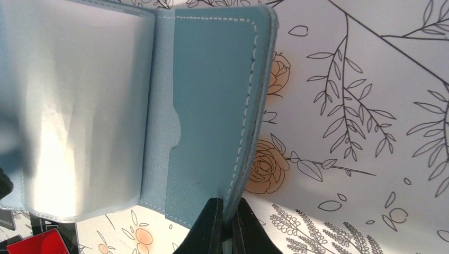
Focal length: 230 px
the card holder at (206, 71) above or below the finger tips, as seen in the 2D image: above
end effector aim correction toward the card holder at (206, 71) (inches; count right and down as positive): (-0.4, -2.0)
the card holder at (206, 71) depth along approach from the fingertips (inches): 1.1
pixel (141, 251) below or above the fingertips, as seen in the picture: below
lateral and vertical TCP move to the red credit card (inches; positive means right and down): (-5.8, +3.5)
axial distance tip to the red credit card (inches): 1.9
